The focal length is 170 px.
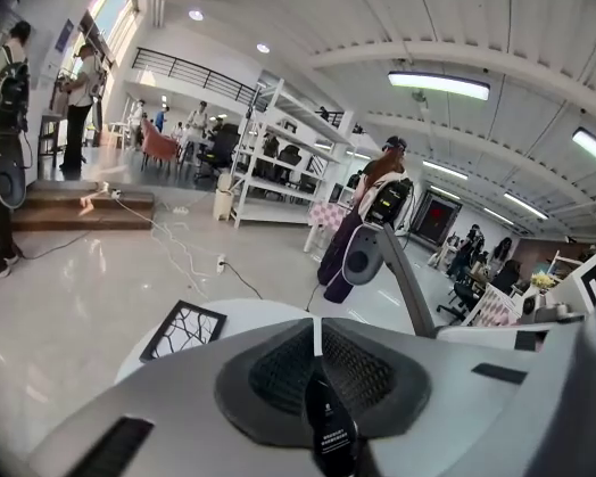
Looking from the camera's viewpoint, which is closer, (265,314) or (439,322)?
(265,314)

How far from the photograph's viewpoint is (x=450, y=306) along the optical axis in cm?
197.4

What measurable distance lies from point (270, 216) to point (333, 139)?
1964 millimetres

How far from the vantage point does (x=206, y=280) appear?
128.2 centimetres

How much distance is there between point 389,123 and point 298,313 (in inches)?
158.79

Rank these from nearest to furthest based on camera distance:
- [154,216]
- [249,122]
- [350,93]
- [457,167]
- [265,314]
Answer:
1. [265,314]
2. [154,216]
3. [249,122]
4. [350,93]
5. [457,167]

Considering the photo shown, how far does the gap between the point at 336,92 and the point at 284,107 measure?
1.242 m

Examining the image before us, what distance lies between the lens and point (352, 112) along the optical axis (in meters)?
2.968

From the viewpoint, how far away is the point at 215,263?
4.948ft

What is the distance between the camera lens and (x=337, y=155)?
327.7cm

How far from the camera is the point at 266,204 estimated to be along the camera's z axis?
3.003m

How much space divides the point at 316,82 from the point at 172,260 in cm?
325.3

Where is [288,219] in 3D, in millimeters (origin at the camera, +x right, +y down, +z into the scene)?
(-160, -313, 2774)

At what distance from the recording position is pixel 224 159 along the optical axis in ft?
8.945

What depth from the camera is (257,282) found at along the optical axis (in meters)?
1.498

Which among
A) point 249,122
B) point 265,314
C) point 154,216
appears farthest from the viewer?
point 249,122

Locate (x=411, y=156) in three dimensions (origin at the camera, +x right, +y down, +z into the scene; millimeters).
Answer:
(3188, -2362, 4013)

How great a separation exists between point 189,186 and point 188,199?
0.900 feet

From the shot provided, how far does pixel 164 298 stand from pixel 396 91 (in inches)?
150.77

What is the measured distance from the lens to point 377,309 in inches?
64.85

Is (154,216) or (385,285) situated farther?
(385,285)

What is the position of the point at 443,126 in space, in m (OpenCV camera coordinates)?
(2.586, -2.050, 2.159)

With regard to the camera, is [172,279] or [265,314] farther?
[172,279]
